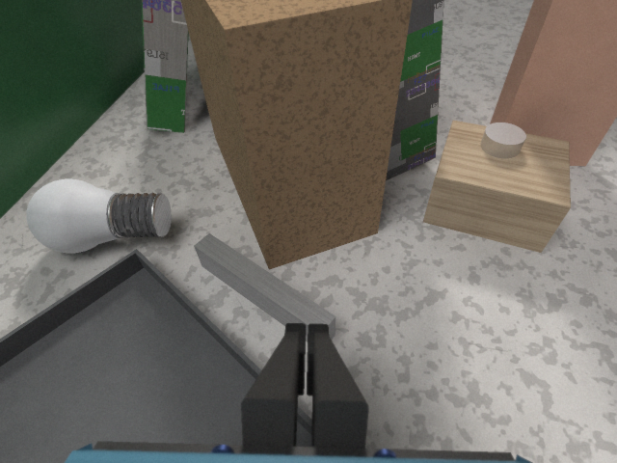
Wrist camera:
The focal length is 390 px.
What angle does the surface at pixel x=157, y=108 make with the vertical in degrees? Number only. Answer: 0
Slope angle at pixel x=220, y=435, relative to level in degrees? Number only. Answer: 0
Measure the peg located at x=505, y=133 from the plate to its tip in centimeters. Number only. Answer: 1.0
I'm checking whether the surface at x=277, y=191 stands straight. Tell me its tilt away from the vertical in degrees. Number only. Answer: 0
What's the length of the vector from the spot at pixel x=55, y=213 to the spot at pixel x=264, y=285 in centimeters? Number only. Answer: 11.7
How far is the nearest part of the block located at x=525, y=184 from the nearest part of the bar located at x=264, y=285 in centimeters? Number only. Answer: 9.4
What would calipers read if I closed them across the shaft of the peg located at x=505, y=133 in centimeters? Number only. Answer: 2.2
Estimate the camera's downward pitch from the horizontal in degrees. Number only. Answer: 48
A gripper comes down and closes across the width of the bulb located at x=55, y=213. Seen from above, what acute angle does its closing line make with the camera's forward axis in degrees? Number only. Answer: 1
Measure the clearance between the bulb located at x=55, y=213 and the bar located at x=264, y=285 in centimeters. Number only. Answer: 2.3
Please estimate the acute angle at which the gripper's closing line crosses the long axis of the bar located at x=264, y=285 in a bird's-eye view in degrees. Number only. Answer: 37
